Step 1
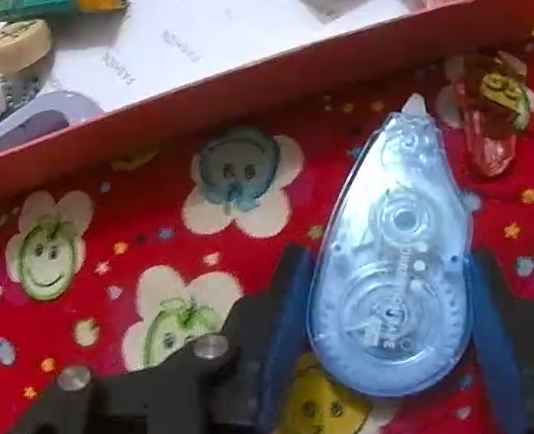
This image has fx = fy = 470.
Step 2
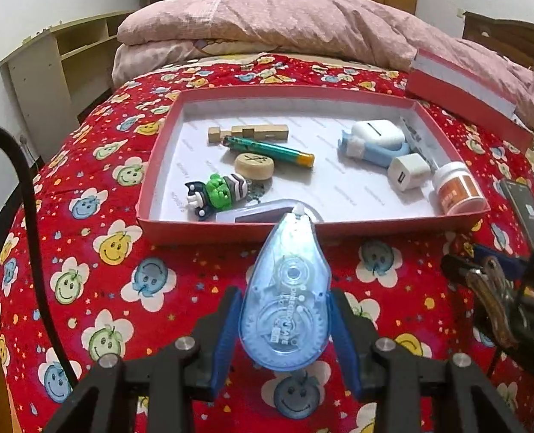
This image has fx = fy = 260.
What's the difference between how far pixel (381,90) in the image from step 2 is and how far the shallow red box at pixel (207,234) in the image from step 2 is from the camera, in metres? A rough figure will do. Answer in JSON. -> {"answer_m": 0.25}
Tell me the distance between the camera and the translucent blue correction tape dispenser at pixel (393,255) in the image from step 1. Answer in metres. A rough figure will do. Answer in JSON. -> {"answer_m": 0.11}
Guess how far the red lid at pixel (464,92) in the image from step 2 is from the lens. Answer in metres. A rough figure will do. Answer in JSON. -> {"answer_m": 0.32}
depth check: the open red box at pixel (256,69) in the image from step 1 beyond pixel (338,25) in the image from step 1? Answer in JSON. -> {"answer": false}
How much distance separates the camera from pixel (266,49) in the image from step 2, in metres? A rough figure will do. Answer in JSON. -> {"answer_m": 0.63}
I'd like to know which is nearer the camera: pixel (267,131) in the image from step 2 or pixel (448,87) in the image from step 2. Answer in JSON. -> {"answer": "pixel (267,131) in the image from step 2"}
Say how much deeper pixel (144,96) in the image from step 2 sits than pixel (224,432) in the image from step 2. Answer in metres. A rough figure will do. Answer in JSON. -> {"answer_m": 0.28}
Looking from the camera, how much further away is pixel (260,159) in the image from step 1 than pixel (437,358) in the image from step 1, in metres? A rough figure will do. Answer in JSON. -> {"answer_m": 0.04}
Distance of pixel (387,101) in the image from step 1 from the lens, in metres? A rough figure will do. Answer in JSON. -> {"answer_m": 0.14}
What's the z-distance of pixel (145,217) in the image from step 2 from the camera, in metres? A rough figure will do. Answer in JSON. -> {"answer_m": 0.16}
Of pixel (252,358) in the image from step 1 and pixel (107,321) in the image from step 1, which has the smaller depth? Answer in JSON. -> {"answer": "pixel (252,358) in the image from step 1"}
